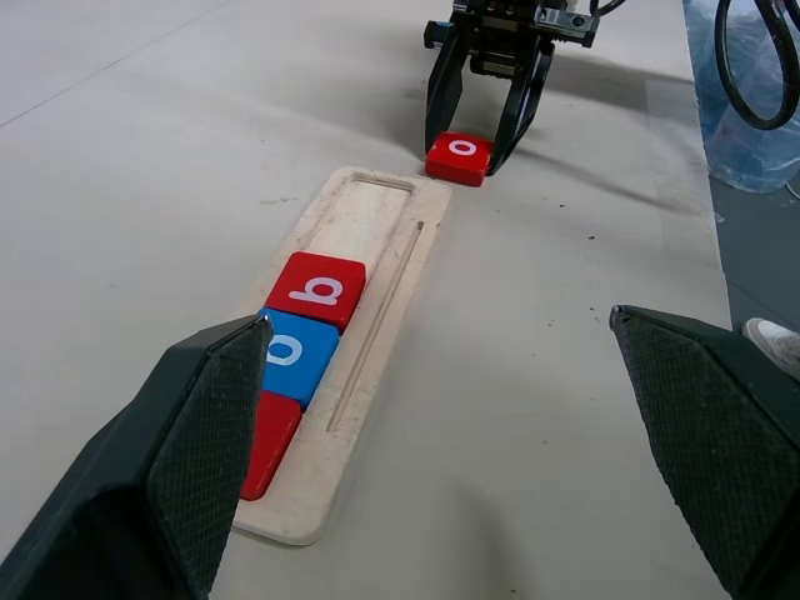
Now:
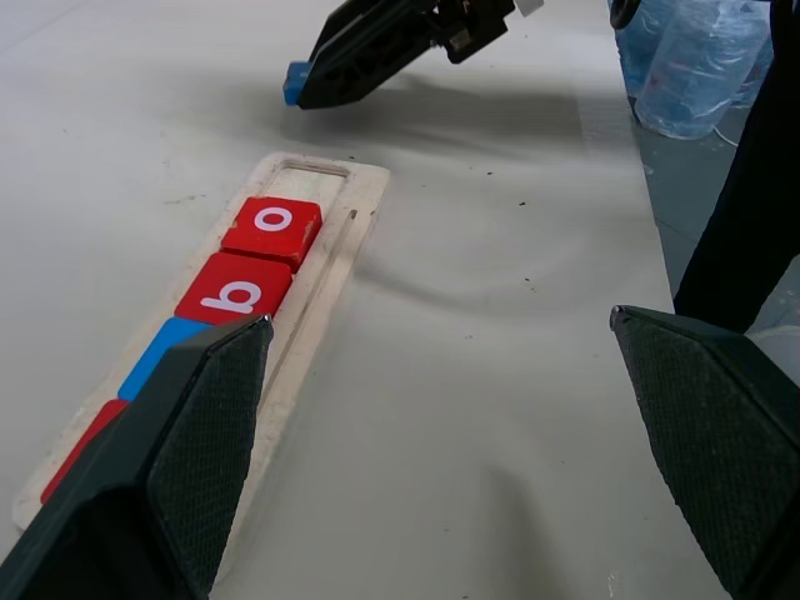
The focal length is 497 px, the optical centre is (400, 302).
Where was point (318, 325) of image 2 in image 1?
[390, 328]
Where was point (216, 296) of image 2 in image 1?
[302, 290]
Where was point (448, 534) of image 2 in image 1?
[497, 534]
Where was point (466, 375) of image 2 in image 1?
[525, 391]
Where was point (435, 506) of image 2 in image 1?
[487, 508]
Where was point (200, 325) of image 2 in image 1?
[286, 315]
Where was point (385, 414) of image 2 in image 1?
[446, 417]
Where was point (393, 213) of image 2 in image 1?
[466, 233]
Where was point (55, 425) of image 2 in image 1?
hidden
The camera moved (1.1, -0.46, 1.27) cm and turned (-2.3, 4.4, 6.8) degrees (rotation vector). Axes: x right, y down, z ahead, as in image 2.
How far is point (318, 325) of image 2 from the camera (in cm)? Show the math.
Same point in image 1: (390, 328)
Lens distortion: small
With the camera's turn undone = (390, 328) rotated by (2.3, -4.4, -6.8) degrees = (354, 311)
Shift in x = 354 - 318 = 36 px
Pixels from centre = 354 - 400 = -46 px
Depth = (focal length · move right - pixels from centre · move ahead) / shift = (497 · 1.1 - (-46) · 1.27) / 36 = (546.7 - (-58.42)) / 36 = 605.12 / 36 = 16.8 cm
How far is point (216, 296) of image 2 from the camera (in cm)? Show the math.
Same point in image 1: (302, 290)
Lens distortion: small
With the camera's turn undone = (302, 290) rotated by (2.3, -4.4, -6.8) degrees = (260, 284)
Shift in x = 260 - 216 = 44 px
Pixels from centre = 260 - 400 = -140 px
Depth = (focal length · move right - pixels from centre · move ahead) / shift = (497 · 1.1 - (-140) · 1.27) / 44 = (546.7 - (-177.8)) / 44 = 724.5 / 44 = 16.5 cm
